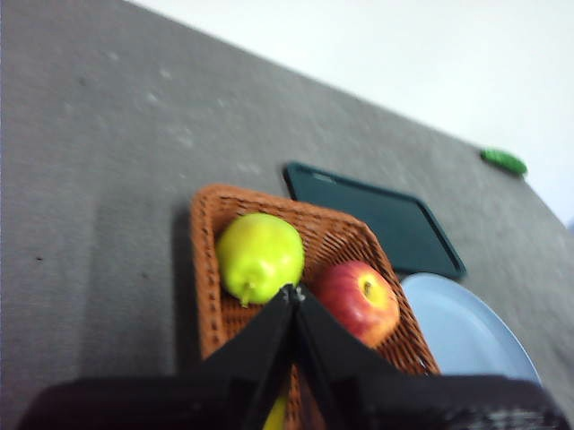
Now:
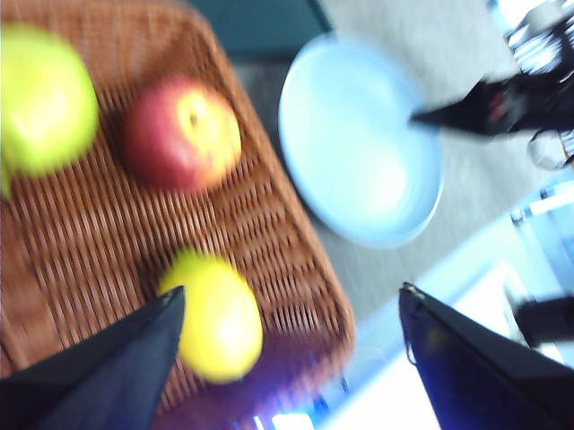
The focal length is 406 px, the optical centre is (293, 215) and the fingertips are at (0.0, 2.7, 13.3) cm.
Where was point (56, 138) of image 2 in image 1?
[282, 279]
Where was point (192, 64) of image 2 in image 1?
[362, 255]
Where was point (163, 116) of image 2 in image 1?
[349, 280]
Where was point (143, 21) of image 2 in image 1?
[333, 222]
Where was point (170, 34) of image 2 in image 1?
[349, 233]
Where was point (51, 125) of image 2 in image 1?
[281, 269]
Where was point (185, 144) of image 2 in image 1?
[361, 303]
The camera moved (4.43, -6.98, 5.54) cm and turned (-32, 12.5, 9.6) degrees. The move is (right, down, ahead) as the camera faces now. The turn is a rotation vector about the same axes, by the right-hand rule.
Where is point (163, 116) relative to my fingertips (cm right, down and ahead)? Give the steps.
Match in image 1: (349, 280)
Lens distortion: small
With the camera's turn undone = (349, 280) rotated by (32, -12.5, -9.6) degrees = (249, 41)
Parallax in x = 249 − 163 = 86 px
Pixels from centre = 249 − 293 = -44 px
Depth = (focal length × move right − pixels from centre × move ahead) ÷ parallax = (406 × 4.43 − (-44) × 5.54) ÷ 86 = (1798.58 − (-243.76)) ÷ 86 = 2042.34 ÷ 86 = 23.7 cm
Right of the camera = (x − centre x) × depth ÷ focal length = (163 − 293) × 23.7 ÷ 406 = -7.6 cm
Down from the camera = (y − centre y) × depth ÷ focal length = (116 − 215) × 23.7 ÷ 406 = -5.8 cm
Offset = (right, down, depth) − fingertips = (-7.6, -5.8, 23.7) − (0.0, 2.7, 13.3) = (-7.6, -8.5, 10.4) cm
Between the fingers? no
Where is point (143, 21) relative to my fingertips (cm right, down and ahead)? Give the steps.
Match in image 1: (333, 222)
Lens distortion: small
With the camera's turn undone = (333, 222) rotated by (32, -12.5, -9.6) degrees = (220, -29)
Parallax in x = 220 − 143 = 77 px
Pixels from centre = 220 − 293 = -73 px
Depth = (focal length × move right − pixels from centre × move ahead) ÷ parallax = (406 × 4.43 − (-73) × 5.54) ÷ 77 = (1798.58 − (-404.42)) ÷ 77 = 2203 ÷ 77 = 28.6 cm
Right of the camera = (x − centre x) × depth ÷ focal length = (143 − 293) × 28.6 ÷ 406 = -10.6 cm
Down from the camera = (y − centre y) × depth ÷ focal length = (21 − 215) × 28.6 ÷ 406 = -13.7 cm
Offset = (right, down, depth) − fingertips = (-10.6, -13.7, 28.6) − (0.0, 2.7, 13.3) = (-10.6, -16.4, 15.3) cm
Between the fingers? no
